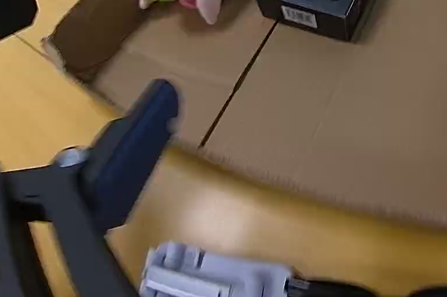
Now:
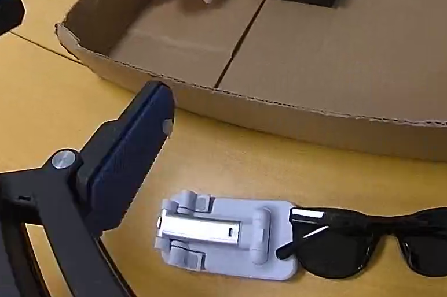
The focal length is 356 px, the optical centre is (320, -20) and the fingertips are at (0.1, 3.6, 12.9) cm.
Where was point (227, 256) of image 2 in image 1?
out of view
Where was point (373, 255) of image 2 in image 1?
out of view
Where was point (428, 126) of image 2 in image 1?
out of view
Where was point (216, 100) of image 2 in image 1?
[211, 146]
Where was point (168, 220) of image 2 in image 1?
[154, 271]
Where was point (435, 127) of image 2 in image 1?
out of view
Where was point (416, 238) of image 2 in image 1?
out of view
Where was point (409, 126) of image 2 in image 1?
[431, 217]
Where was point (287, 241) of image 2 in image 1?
out of view
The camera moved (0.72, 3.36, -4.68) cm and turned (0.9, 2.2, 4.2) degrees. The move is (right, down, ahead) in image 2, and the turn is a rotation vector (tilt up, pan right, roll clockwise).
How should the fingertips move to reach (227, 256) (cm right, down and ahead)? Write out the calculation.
Match in image 1: out of view, so can't triangulate
Depth by eye ≈ 18.6 cm
Right of the camera ≈ -6.5 cm
Down from the camera ≈ 19.3 cm
Offset = (right, down, depth) - fingertips = (-6.5, 19.3, 18.6) - (0.1, 3.6, 12.9) = (-6.6, 15.7, 5.7) cm
Between the fingers? no
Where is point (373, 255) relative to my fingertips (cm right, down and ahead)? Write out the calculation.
Match in image 1: out of view, so can't triangulate
Depth by eye ≈ 18.9 cm
Right of the camera ≈ 3.6 cm
Down from the camera ≈ 18.9 cm
Offset = (right, down, depth) - fingertips = (3.6, 18.9, 18.9) - (0.1, 3.6, 12.9) = (3.5, 15.3, 6.0) cm
Between the fingers? no
